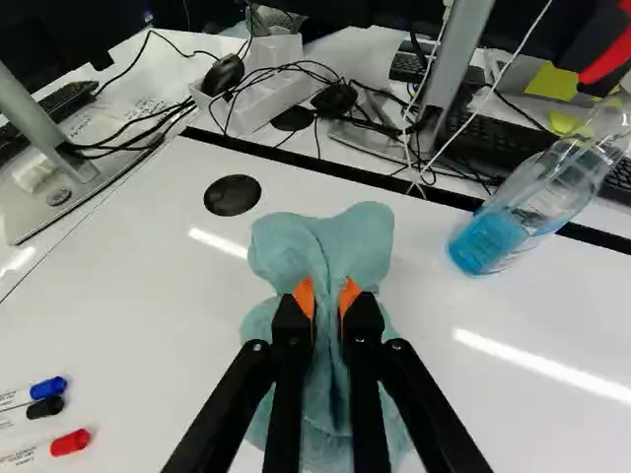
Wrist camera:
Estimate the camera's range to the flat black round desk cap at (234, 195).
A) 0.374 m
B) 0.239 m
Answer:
A
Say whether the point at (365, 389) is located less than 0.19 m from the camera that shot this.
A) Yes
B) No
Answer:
A
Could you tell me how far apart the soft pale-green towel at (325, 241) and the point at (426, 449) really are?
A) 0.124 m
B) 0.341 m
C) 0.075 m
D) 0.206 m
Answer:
A
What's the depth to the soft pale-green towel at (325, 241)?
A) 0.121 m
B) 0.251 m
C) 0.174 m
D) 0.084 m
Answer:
C
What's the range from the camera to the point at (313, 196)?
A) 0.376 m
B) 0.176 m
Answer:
A
